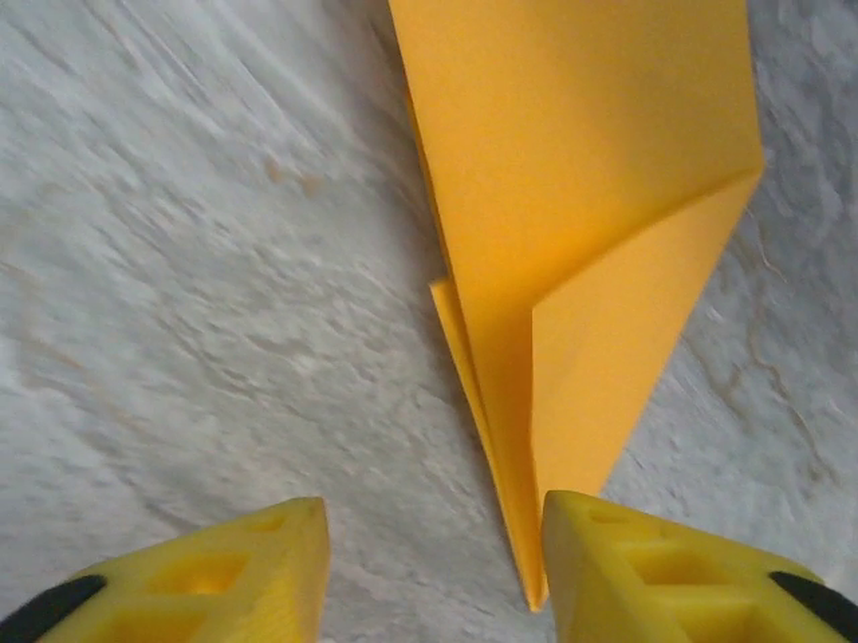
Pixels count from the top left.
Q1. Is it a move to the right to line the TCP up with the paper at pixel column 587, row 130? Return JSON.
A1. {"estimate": true}

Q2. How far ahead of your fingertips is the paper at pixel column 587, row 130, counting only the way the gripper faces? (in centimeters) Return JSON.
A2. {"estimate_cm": 6.1}

